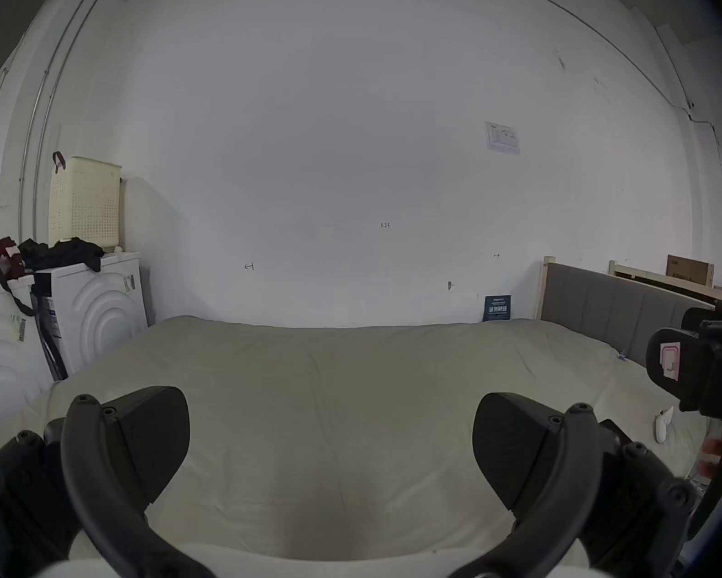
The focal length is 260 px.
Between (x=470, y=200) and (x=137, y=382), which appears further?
(x=470, y=200)

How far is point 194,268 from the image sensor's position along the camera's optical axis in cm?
111.8

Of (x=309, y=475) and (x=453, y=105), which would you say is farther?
(x=453, y=105)

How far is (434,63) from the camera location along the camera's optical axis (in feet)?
3.252

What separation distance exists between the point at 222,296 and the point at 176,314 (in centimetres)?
28.0

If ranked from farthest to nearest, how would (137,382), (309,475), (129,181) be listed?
1. (129,181)
2. (137,382)
3. (309,475)

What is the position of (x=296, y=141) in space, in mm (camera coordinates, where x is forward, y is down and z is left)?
(1039, -680, 286)

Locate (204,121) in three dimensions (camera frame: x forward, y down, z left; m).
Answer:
(0.957, -0.845, 0.773)

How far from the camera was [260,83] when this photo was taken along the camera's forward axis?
0.944 m

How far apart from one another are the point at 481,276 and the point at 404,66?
1.156 m

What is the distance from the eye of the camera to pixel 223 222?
1.086 metres

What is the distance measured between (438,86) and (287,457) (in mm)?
1585

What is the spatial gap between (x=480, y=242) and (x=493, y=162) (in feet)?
1.426

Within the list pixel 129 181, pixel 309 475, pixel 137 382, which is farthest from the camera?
pixel 129 181

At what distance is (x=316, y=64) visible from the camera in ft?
3.112

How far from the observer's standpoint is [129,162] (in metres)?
0.942

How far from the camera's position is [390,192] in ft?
3.705

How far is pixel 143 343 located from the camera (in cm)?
74.0

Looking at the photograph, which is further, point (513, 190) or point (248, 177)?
point (513, 190)

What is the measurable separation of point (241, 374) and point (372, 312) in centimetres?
69.2

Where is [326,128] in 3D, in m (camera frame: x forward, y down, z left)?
(1.038, -0.740, 0.147)

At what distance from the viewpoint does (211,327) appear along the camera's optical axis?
101.1 centimetres

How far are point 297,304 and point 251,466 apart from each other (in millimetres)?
859
